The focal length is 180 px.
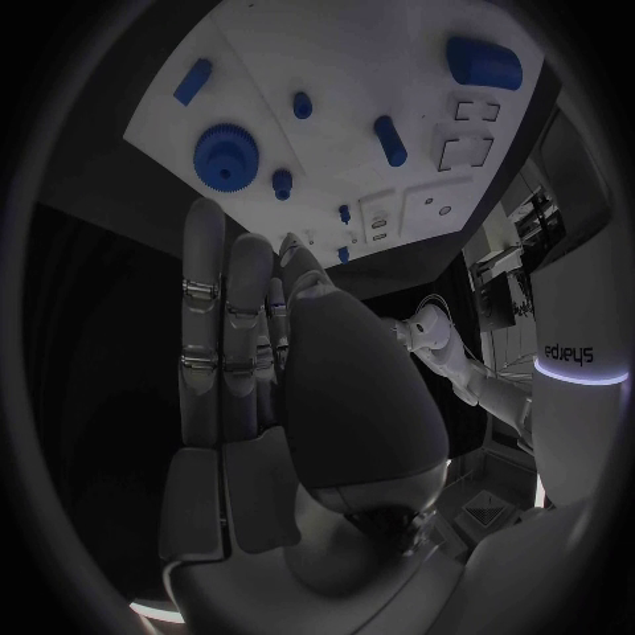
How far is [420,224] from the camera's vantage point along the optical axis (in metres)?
0.27

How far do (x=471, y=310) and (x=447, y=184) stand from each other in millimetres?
1486

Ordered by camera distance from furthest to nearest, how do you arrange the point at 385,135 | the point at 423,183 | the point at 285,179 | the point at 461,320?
the point at 461,320
the point at 423,183
the point at 285,179
the point at 385,135

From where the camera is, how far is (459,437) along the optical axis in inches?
40.37

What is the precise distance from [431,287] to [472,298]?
0.40 m

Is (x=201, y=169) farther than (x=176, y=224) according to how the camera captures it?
No

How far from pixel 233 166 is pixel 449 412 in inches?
67.60

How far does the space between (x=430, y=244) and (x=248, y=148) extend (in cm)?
40.3

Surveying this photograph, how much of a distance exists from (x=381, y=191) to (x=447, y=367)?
46.3 cm

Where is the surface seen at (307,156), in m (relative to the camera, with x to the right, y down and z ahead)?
(-0.005, -0.121, 0.142)

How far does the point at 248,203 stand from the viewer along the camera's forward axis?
0.19 meters

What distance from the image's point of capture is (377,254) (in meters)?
0.38

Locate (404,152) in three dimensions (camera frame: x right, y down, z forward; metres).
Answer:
(0.070, -0.100, 0.103)

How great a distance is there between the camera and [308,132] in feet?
0.39

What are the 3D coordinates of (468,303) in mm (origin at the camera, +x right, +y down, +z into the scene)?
(1315, -88, 1157)

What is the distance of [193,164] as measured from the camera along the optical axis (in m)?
0.12

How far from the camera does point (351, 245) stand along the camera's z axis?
1.072 ft

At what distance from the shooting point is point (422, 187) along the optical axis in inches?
7.60

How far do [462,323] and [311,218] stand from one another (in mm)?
1552

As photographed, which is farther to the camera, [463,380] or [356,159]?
[463,380]

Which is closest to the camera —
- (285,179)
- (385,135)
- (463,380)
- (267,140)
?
(385,135)

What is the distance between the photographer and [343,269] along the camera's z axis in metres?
0.42

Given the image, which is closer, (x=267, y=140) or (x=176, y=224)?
(x=267, y=140)
